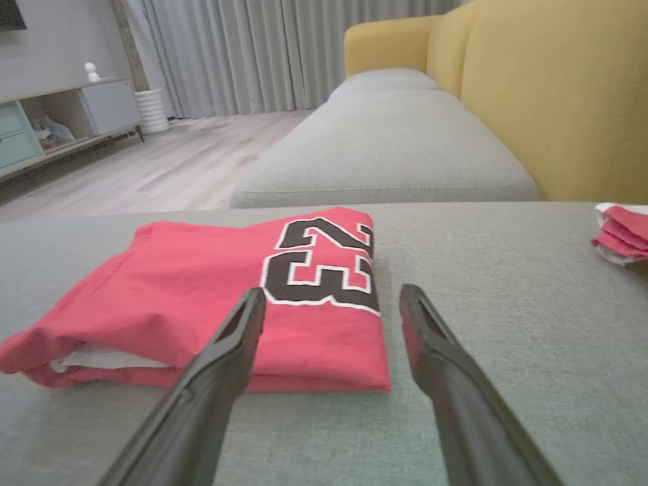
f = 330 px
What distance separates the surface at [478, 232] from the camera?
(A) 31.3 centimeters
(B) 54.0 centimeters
(A) 31.3 centimeters
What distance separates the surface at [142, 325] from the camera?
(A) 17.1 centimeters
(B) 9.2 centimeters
(A) 17.1 centimeters
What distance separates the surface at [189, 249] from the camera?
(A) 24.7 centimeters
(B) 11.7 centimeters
(A) 24.7 centimeters
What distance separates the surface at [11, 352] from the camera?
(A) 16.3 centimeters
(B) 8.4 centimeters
(A) 16.3 centimeters
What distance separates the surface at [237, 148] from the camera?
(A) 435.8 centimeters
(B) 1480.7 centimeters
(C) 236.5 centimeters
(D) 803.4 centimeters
(C) 236.5 centimeters
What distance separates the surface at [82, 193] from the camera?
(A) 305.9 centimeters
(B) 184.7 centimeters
(B) 184.7 centimeters
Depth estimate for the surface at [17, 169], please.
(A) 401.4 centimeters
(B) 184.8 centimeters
(B) 184.8 centimeters
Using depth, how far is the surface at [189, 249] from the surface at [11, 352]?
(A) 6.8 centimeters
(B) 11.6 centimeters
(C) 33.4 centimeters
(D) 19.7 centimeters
(B) 11.6 centimeters
